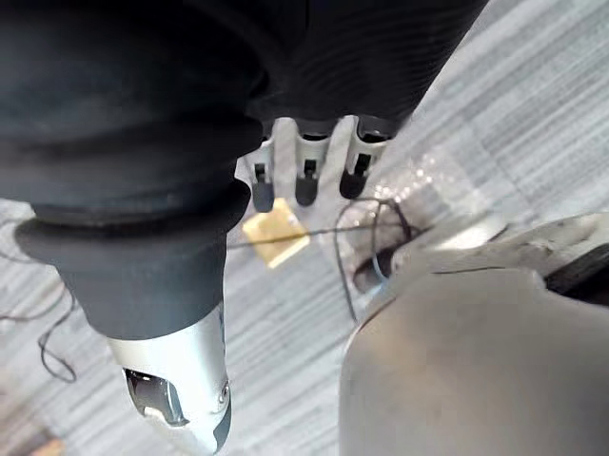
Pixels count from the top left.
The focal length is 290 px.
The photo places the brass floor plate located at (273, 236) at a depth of 64.9 centimeters.
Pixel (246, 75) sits 4.3 centimeters from the camera.
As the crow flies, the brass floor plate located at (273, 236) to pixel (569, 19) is 74.3 centimeters.
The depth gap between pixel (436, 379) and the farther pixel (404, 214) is 53.7 centimeters.
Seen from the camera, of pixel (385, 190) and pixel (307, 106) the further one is pixel (385, 190).
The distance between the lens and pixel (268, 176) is 16.9 centimeters.
